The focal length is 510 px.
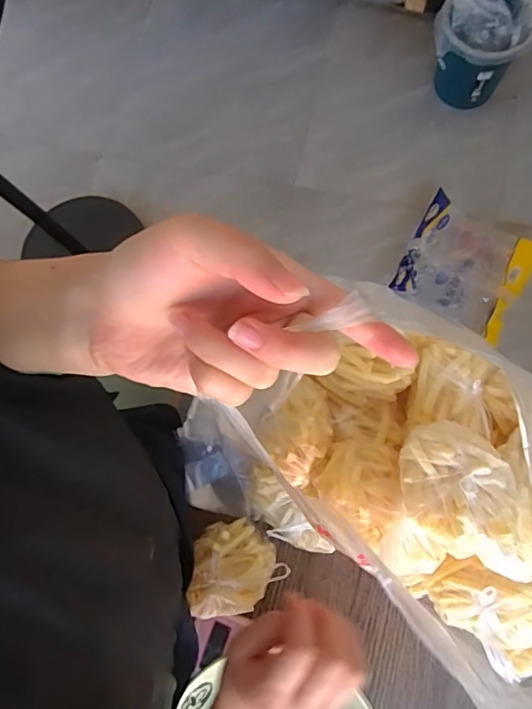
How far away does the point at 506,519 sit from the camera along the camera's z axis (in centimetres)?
42.7

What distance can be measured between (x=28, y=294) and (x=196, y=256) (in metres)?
0.110

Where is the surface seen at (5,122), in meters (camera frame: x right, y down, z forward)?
(-0.831, -0.748, 1.695)

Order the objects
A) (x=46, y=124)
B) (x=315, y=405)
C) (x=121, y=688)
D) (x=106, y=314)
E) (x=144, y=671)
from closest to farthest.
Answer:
(x=106, y=314) < (x=121, y=688) < (x=144, y=671) < (x=315, y=405) < (x=46, y=124)

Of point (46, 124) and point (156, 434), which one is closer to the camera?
point (156, 434)

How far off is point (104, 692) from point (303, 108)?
165.3 centimetres

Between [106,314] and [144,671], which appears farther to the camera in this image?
[144,671]

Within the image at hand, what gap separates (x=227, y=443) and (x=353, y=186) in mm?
1105

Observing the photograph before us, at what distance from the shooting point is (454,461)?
0.430 metres

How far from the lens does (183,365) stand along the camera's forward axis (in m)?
0.227

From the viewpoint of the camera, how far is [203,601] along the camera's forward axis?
22.41 inches

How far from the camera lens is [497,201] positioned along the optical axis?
142.5 cm

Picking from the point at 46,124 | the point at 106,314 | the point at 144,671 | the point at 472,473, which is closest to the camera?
the point at 106,314

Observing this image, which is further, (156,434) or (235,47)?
(235,47)

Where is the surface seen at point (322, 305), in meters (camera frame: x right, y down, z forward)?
(0.025, -0.022, 0.224)

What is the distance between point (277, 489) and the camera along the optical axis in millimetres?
578

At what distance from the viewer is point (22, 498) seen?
26.5cm

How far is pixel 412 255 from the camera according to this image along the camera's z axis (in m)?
1.391

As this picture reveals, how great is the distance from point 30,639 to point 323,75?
5.561 feet

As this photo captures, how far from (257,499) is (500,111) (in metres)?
1.502

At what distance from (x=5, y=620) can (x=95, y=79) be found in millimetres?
1861

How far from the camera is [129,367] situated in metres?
0.227

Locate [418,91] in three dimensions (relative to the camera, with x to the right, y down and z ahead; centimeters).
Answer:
(46.6, -80.1, 151.9)
